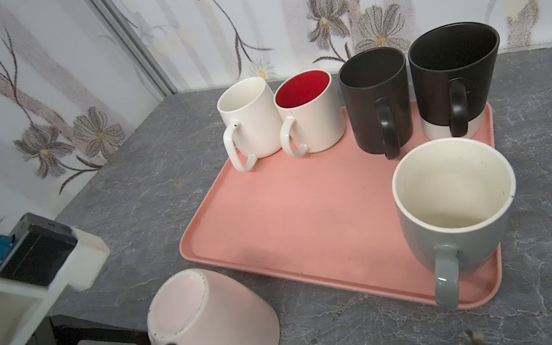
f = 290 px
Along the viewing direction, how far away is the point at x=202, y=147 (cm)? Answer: Approximately 58.9 cm.
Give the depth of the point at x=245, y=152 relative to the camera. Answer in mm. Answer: Looks like 463 mm.
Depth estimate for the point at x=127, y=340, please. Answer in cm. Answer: 26.3 cm, roughly.
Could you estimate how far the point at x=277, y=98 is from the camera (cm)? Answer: Roughly 41.8 cm.
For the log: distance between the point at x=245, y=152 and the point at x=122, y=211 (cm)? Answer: Just about 26.4 cm.
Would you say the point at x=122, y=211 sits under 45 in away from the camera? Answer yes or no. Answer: Yes.
